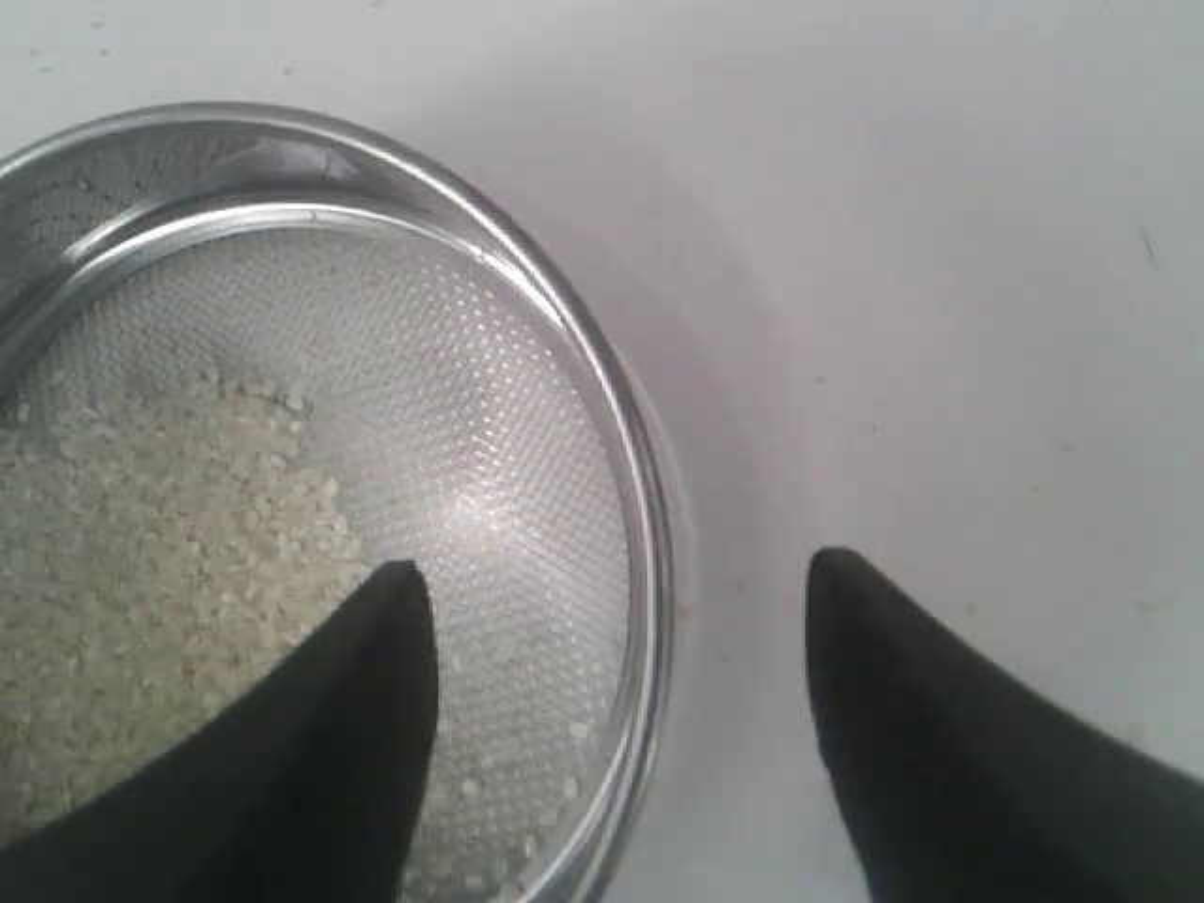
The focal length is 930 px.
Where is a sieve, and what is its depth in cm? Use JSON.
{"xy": [260, 243], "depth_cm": 23.1}
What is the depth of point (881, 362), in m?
0.21
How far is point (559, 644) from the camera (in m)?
0.20
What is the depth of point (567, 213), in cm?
22.5
